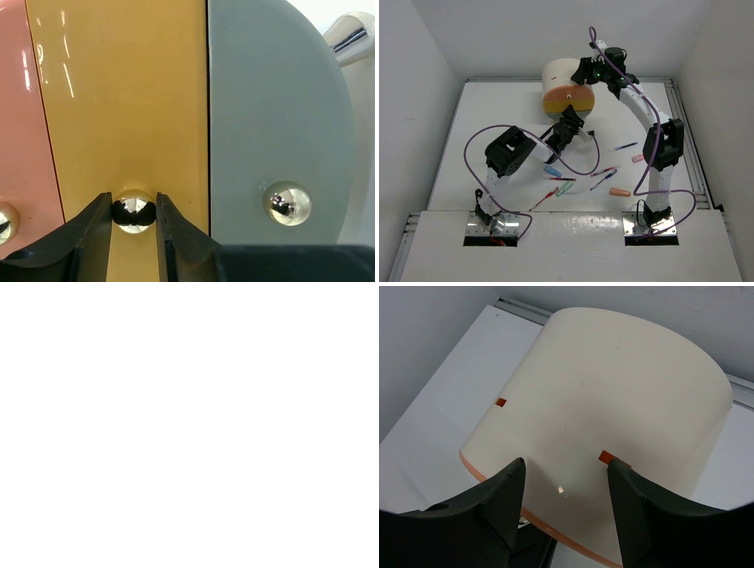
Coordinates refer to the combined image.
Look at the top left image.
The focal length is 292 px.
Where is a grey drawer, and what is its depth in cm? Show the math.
Location: (276, 112)
Edges: (210, 115), (352, 113)
Size in pixels = sqrt((352 - 210)^2 + (115 - 113)^2) = 142 px
Real size ≈ 7.0 cm
Distance = focal length * real size / size in pixels = 292 * 7.0 / 142 = 14.4 cm
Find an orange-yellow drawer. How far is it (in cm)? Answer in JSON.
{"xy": [120, 89], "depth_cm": 13.8}
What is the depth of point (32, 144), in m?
0.15
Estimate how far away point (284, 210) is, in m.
0.14
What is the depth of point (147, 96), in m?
0.14
